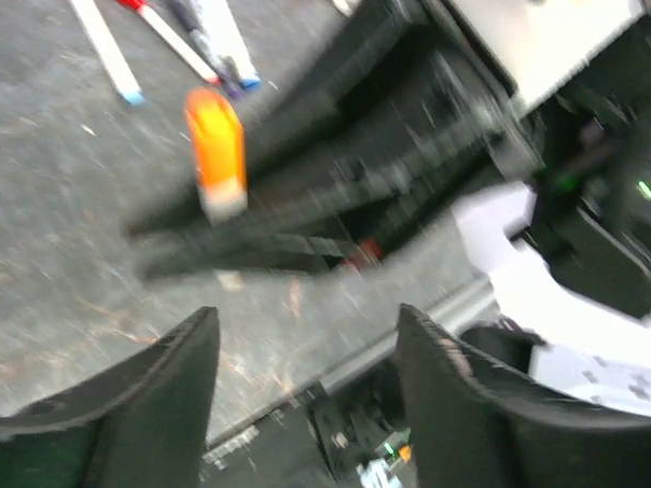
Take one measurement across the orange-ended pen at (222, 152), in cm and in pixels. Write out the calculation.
True size ≈ 1.4 cm
Edge pixels: (195, 157), (244, 149)
Size in pixels = √((244 - 195)² + (157 - 149)²) = 50 px
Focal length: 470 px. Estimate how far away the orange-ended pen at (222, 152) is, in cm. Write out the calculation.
Depth = focal length × true size / size in pixels = 470 × 1.4 / 50 = 13.2 cm
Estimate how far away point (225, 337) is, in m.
0.34
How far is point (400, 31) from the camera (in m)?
0.14
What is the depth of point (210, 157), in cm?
12.8
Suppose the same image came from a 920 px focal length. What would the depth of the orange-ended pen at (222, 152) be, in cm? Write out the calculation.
Depth = focal length × true size / size in pixels = 920 × 1.4 / 50 = 25.8 cm
